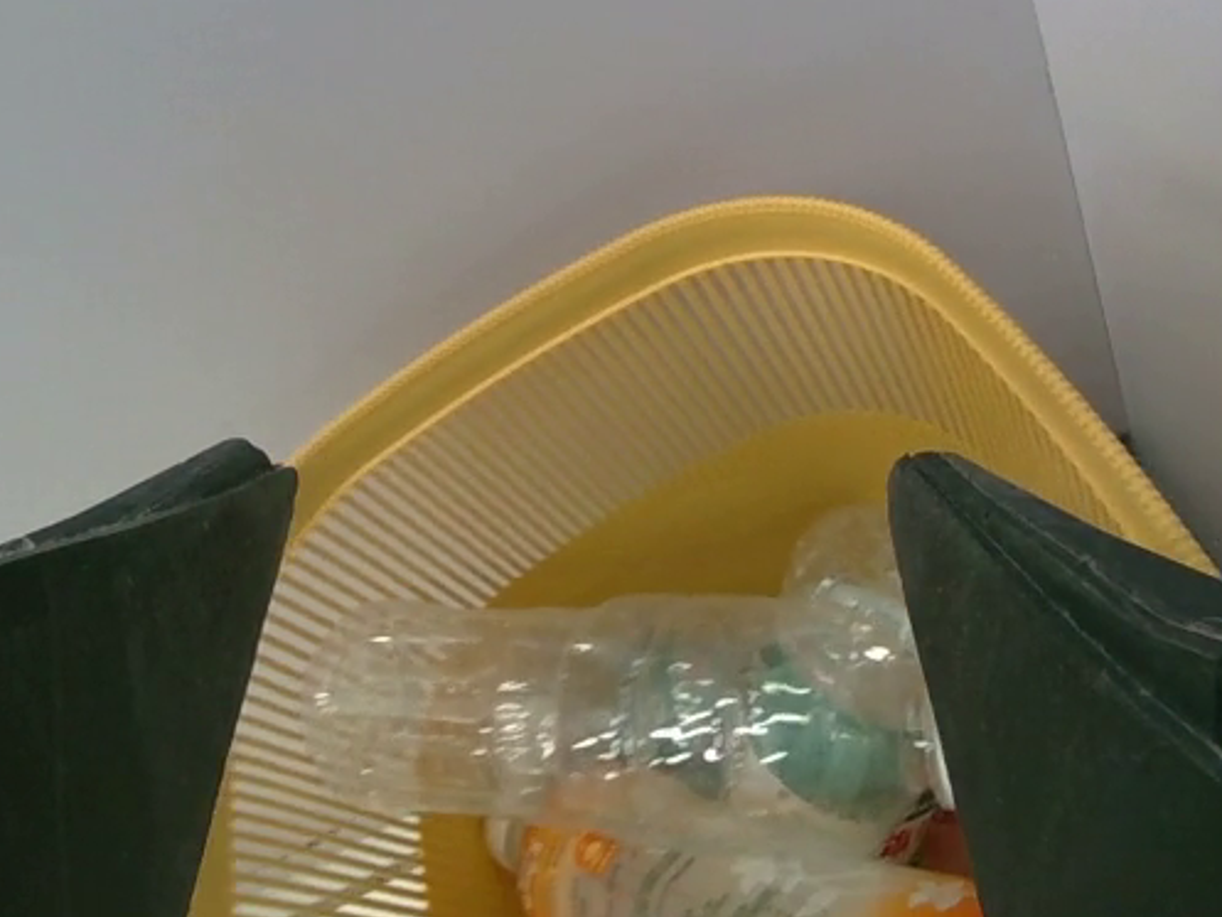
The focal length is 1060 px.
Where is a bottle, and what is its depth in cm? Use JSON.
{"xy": [628, 716], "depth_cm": 28.6}
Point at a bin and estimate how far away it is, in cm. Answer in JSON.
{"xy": [606, 451], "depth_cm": 36.2}
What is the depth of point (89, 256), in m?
0.299
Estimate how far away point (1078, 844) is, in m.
0.091
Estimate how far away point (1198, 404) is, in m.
0.384
